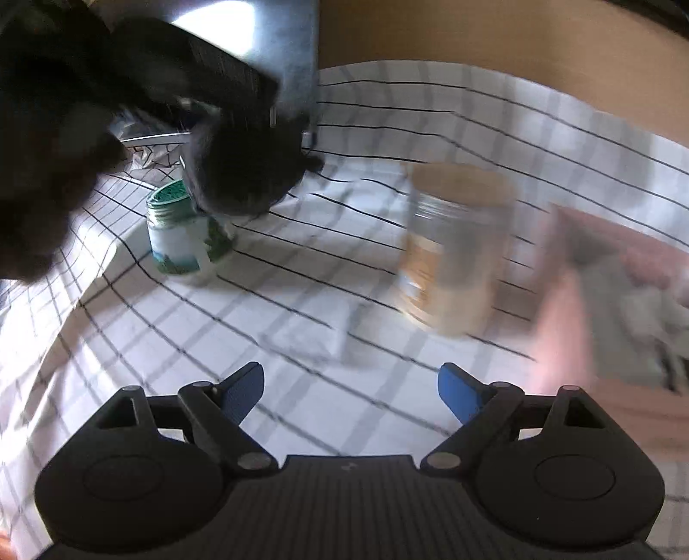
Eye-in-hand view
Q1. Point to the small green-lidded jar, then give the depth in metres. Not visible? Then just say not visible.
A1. 185,232, 0.239 m

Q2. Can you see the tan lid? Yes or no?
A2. yes

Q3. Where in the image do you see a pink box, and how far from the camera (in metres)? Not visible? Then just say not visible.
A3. 611,310, 0.169 m

